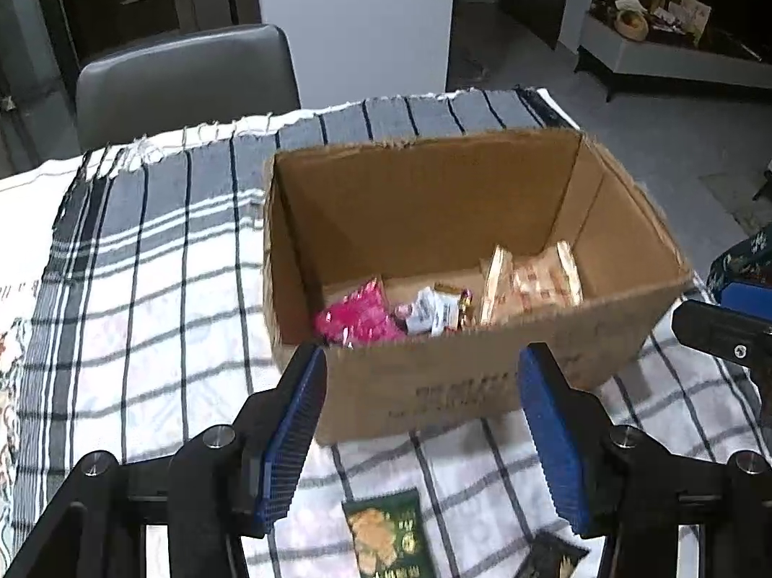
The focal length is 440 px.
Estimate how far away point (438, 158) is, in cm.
30.3
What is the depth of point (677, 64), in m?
2.045
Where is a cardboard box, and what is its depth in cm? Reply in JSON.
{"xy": [413, 213], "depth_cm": 33.5}
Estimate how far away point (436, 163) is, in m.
0.305
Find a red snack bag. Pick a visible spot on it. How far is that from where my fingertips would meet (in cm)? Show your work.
Where the fingertips would meet: at (421, 355), depth ≈ 13.1 cm
Red snack bag: at (356, 321), depth ≈ 30.4 cm
Ahead = object depth − fingertip depth = 30.4 − 13.1 = 17.3 cm
Right of the fingertips ≈ -4.5 cm
Down from the fingertips ≈ 2.2 cm
Total distance = √(ahead² + right² + down²) = √(17.3² + (-4.5)² + 2.2²) = 18.0 cm
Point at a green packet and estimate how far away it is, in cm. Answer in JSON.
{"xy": [397, 571], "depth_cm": 22.4}
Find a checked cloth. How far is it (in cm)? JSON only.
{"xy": [148, 343], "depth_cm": 33.4}
